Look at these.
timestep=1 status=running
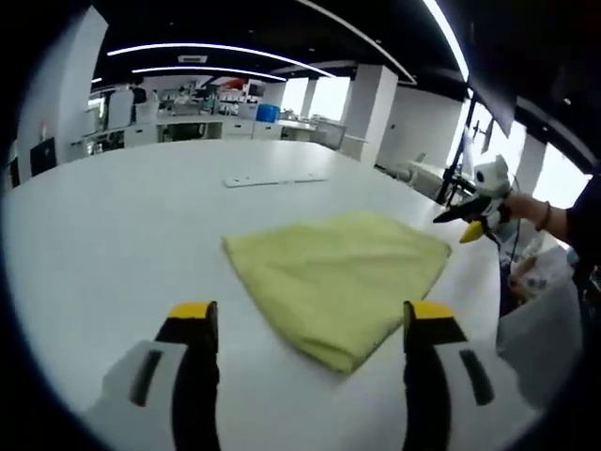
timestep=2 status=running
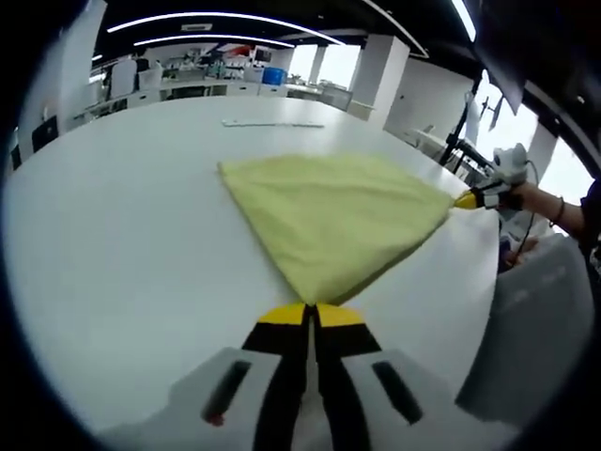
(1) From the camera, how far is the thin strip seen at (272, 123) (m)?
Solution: 0.46 meters
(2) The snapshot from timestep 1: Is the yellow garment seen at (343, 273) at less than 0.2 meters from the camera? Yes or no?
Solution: no
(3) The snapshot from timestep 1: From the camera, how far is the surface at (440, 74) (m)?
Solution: 2.73 meters
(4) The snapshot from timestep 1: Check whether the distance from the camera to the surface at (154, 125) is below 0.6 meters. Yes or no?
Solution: no
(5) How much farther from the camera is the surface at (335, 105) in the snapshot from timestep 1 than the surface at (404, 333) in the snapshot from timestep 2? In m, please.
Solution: 5.16 meters
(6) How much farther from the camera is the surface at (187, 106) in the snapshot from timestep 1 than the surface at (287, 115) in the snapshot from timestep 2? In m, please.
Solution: 2.32 meters
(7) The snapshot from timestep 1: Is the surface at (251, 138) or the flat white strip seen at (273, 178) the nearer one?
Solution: the flat white strip seen at (273, 178)
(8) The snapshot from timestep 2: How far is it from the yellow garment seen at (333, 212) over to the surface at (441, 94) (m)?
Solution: 5.28 meters
